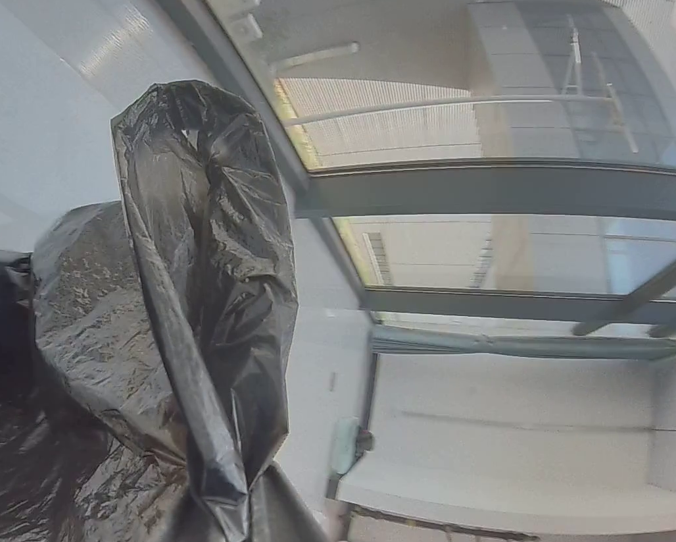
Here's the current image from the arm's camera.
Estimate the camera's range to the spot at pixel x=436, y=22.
roughly 74.5 centimetres
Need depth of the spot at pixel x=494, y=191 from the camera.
roughly 118.8 centimetres
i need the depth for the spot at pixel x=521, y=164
roughly 119.0 centimetres
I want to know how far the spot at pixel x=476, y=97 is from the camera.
roughly 97.7 centimetres
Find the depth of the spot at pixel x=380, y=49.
roughly 82.6 centimetres
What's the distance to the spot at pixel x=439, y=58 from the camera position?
roughly 85.0 centimetres
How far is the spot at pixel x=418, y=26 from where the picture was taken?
roughly 75.8 centimetres
